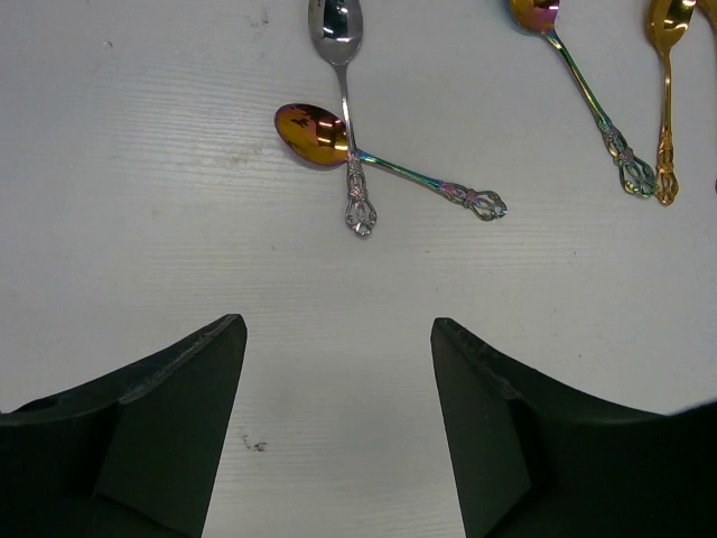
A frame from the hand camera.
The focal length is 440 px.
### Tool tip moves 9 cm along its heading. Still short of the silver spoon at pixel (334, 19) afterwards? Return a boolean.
true

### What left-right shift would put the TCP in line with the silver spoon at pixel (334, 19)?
left by 0.8 cm

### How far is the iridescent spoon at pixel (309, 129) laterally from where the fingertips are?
left by 2.2 cm

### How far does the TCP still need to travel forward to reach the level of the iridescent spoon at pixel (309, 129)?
roughly 15.3 cm

